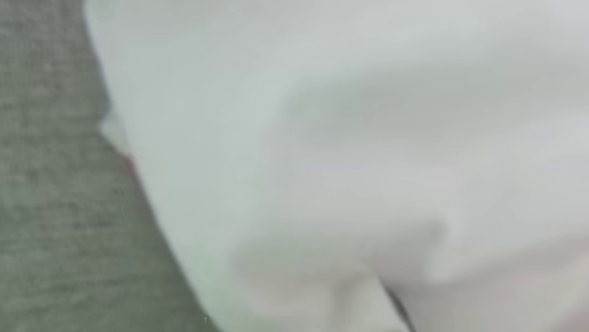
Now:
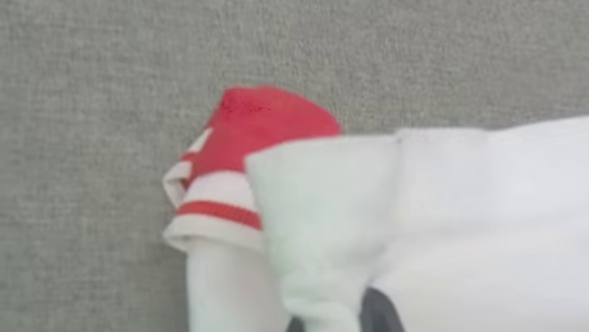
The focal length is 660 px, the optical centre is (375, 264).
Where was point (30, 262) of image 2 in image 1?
out of view
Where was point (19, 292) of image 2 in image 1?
out of view
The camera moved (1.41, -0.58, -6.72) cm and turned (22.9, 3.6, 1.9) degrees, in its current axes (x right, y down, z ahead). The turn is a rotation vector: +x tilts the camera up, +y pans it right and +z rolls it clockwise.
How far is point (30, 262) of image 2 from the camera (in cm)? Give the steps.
In image 1: out of view, so can't triangulate
Depth by eye ≈ 15.1 cm
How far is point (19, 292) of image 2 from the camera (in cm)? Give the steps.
In image 1: out of view, so can't triangulate
Depth by eye ≈ 14.8 cm
